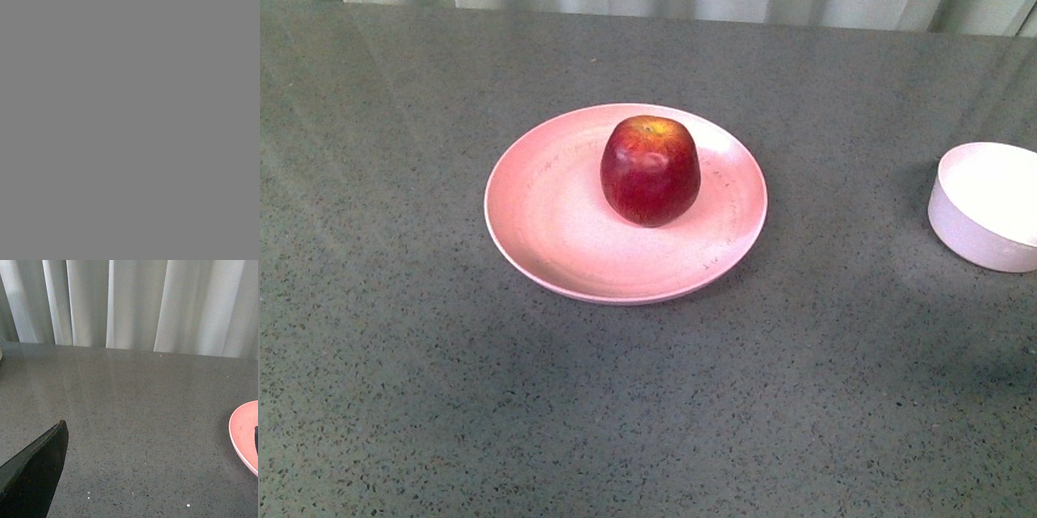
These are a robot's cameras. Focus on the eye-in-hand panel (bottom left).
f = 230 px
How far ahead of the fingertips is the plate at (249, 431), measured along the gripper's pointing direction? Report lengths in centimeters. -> Close to 25.0 cm.
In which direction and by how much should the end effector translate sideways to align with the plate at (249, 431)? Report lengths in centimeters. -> Maybe 20.0 cm to the right.
